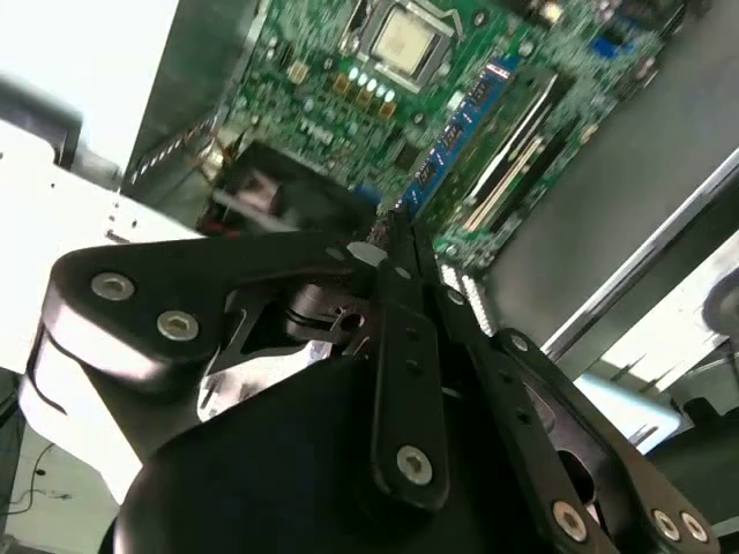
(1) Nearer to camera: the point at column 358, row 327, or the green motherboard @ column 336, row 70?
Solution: The point at column 358, row 327
